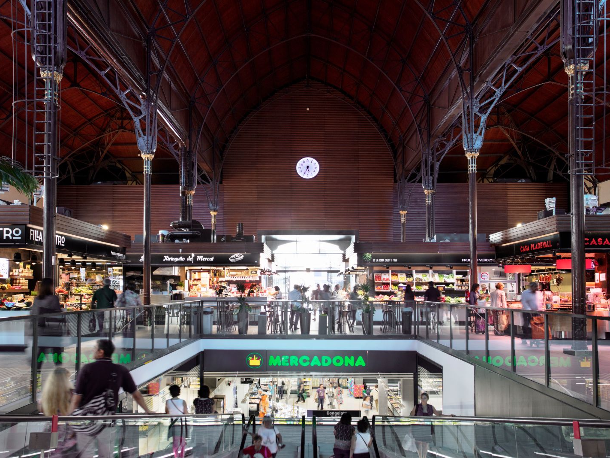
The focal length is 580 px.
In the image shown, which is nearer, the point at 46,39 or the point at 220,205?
the point at 46,39

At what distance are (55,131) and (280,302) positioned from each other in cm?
757

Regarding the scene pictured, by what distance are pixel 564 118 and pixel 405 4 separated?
33.4 ft

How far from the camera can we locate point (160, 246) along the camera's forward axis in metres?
24.8

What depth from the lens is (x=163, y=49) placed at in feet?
64.6

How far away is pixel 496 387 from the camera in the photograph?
9197 millimetres

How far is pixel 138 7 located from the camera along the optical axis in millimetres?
16790

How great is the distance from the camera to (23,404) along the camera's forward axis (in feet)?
19.5

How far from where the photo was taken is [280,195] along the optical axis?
31971 mm

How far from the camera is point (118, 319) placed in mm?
9052

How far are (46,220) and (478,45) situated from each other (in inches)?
513

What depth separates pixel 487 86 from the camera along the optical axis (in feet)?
58.2

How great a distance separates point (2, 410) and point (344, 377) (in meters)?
11.4

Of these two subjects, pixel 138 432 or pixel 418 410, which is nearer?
pixel 138 432

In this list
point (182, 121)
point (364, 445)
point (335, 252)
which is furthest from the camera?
point (335, 252)

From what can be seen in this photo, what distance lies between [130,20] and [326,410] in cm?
1237

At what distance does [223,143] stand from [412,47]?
42.0 feet

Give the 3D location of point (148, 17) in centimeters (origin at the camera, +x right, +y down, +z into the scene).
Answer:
(-482, -647, 1776)

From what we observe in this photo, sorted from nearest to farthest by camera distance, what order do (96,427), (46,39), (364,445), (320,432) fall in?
1. (96,427)
2. (364,445)
3. (46,39)
4. (320,432)

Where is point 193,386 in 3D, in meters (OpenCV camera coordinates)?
(-2.97, 4.22, 15.49)

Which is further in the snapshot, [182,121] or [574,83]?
[182,121]

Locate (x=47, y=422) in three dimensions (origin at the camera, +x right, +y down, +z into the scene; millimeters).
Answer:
(-1704, 1278, 3835)

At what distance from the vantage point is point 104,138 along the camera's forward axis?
97.6 ft
